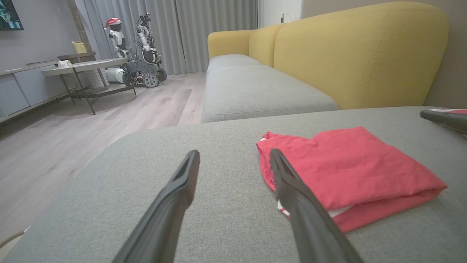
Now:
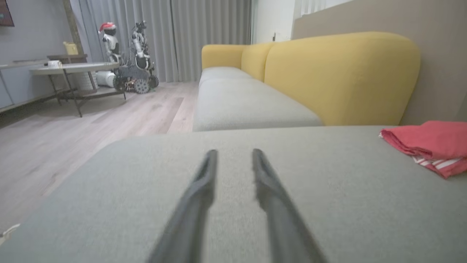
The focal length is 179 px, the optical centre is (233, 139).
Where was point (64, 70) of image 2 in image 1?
[74, 69]
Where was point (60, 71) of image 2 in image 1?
[71, 70]
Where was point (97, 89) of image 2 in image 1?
[108, 86]
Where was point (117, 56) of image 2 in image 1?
[125, 51]
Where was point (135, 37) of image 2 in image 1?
[141, 31]
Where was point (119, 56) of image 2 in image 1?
[126, 52]
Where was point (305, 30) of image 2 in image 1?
[316, 8]
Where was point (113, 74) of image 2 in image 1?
[122, 70]
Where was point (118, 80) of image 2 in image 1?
[127, 75]
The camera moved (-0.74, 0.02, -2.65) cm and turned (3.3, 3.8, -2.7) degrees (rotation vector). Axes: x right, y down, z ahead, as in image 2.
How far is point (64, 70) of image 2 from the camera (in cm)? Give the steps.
Match in image 1: (74, 69)
Lens distortion: too large to triangulate
Estimated depth ≈ 148.3 cm
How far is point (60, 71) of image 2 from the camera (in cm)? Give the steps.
Match in image 1: (71, 70)
Lens distortion: too large to triangulate
Estimated depth ≈ 147.9 cm
